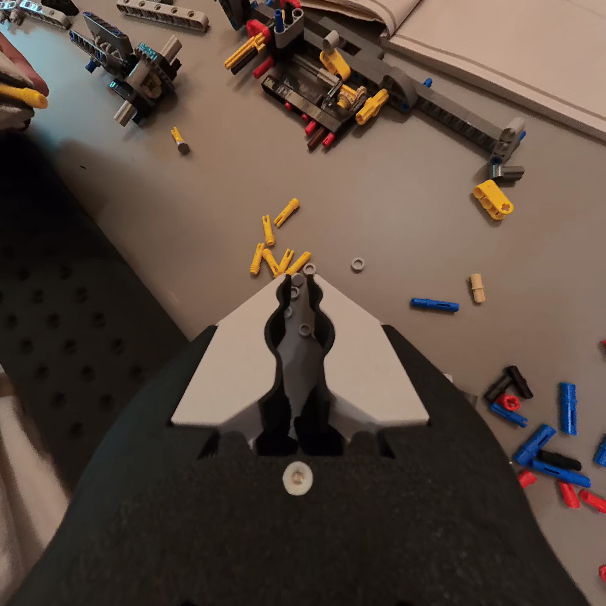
pixel (x=426, y=307) to the half-built grey lego assembly located at (x=331, y=85) dist: 15.6 cm.
camera-to-pixel (x=384, y=201) distance: 15.9 cm.
farther one between the smaller geared sub-assembly located at (x=138, y=72) and pixel (x=488, y=144): The smaller geared sub-assembly located at (x=138, y=72).
depth of the half-built grey lego assembly located at (x=331, y=85): 16.7 cm.
